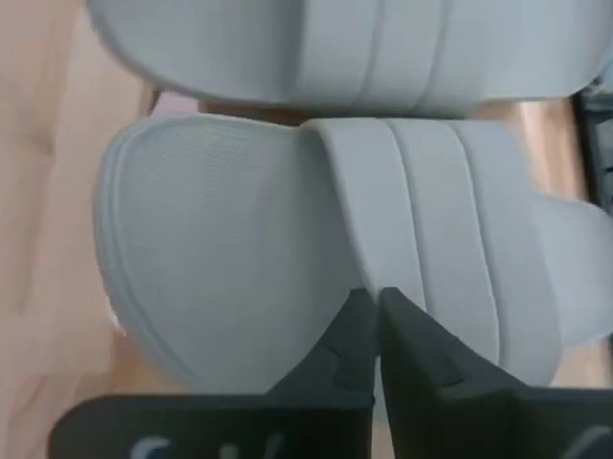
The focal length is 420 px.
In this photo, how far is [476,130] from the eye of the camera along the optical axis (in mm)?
137

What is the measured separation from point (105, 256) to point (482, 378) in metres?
0.10

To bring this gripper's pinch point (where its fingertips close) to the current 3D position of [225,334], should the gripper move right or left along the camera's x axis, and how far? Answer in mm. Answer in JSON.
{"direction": "left", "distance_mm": 42}

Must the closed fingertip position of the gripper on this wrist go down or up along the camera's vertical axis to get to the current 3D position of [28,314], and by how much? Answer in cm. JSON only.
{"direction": "down", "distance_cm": 3.0}

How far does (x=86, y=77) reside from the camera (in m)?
0.29

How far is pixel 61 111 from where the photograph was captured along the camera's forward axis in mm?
284

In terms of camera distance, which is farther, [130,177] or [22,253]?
[22,253]

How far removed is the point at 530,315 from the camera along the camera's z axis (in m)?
0.12

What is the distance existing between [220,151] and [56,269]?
0.613ft

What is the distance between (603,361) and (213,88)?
1.731 ft

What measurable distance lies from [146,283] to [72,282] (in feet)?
0.58

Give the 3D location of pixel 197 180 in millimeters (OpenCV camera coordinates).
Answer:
(-33, -15, 128)

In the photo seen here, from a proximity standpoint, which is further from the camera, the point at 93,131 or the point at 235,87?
the point at 93,131

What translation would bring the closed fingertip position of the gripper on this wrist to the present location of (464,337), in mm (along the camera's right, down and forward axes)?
(26, 11, 5)

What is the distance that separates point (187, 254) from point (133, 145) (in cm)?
3.5

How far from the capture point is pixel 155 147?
127mm

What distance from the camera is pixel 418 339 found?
7.4 centimetres

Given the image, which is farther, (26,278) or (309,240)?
(26,278)

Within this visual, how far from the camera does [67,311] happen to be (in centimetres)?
25.9

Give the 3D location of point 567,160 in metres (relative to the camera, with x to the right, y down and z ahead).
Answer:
(0.338, -0.090, 0.506)

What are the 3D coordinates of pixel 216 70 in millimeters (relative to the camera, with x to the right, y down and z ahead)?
(-28, -51, 134)

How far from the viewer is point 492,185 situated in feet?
0.43

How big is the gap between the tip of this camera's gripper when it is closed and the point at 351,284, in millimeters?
14

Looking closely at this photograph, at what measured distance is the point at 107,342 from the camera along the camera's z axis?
26.3 cm

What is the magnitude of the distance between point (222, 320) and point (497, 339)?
8.0 centimetres
